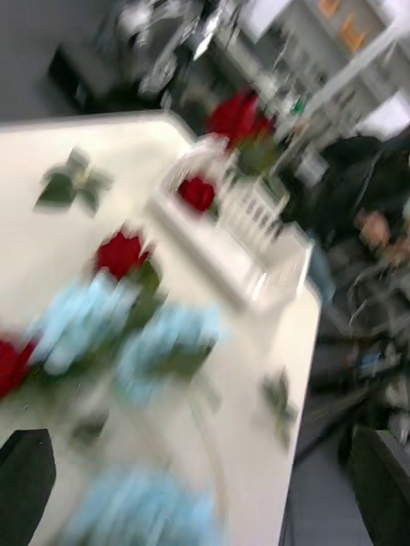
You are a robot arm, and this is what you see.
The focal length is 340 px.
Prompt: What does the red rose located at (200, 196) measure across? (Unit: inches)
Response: 3.2 inches.

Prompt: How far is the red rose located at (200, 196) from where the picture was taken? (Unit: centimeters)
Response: 74.4 centimeters.

